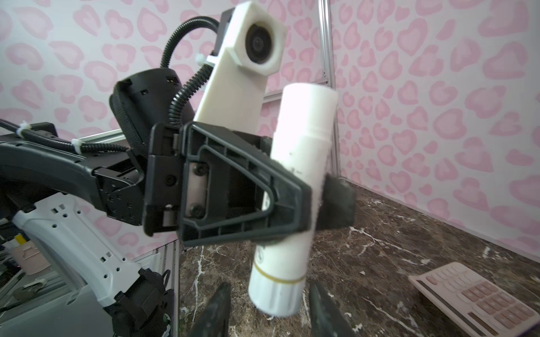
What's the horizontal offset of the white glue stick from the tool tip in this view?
Right: 1.4 centimeters
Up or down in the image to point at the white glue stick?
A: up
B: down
A: up
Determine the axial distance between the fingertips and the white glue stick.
0.9 centimeters
